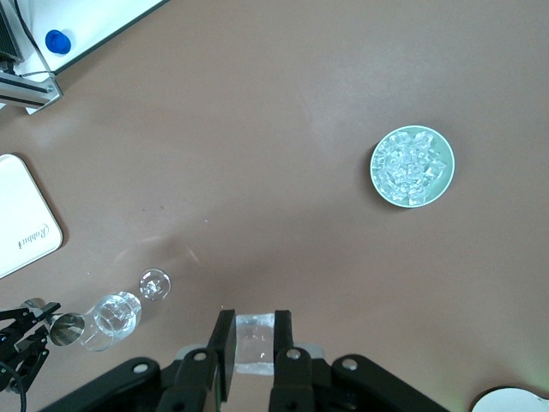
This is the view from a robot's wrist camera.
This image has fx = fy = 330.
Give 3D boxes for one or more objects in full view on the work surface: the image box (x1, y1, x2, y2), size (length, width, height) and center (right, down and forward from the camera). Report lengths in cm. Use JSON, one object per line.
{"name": "mint green bowl", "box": [370, 125, 455, 209], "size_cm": [13.4, 13.3, 5.2], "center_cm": [23.0, -6.8, 56.7]}

